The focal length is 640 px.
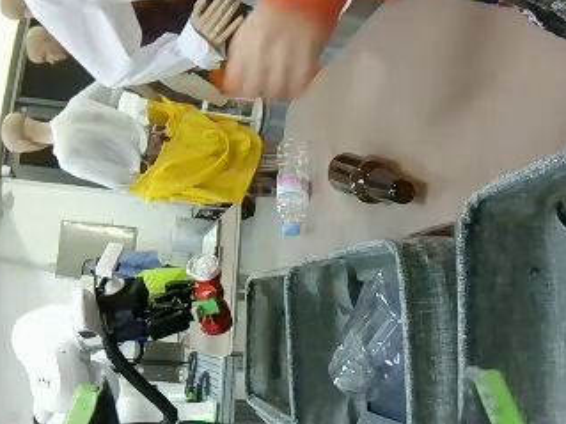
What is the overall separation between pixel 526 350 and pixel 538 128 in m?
0.18

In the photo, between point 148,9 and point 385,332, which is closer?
point 385,332

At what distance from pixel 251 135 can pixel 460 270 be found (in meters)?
2.44

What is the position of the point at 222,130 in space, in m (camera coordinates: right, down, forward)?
(-0.258, -0.350, 2.739)

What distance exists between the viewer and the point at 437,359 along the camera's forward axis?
19.82 inches

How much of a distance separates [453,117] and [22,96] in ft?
17.09

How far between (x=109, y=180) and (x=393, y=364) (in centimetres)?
203.1

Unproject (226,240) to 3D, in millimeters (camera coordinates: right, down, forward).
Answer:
(-243, 121, 2754)

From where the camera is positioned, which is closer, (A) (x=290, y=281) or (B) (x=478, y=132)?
(B) (x=478, y=132)

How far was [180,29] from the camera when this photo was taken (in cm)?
125.6

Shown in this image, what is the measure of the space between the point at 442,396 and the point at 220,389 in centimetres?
199.2

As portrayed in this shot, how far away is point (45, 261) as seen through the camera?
206.19 inches

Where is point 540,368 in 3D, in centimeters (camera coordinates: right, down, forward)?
(18.7, 11.3, 43.4)

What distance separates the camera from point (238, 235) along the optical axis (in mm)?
2731

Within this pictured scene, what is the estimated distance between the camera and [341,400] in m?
0.77

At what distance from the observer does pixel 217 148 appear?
2.70m

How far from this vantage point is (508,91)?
54.3cm

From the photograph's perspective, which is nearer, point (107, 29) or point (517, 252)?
point (517, 252)

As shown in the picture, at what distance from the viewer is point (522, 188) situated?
1.298ft

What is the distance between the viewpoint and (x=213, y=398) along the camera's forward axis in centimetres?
242.8

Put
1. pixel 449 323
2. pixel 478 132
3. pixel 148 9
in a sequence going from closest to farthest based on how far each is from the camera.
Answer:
pixel 449 323 < pixel 478 132 < pixel 148 9

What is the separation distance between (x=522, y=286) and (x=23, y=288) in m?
5.31

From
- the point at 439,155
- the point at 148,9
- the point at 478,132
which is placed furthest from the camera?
the point at 148,9
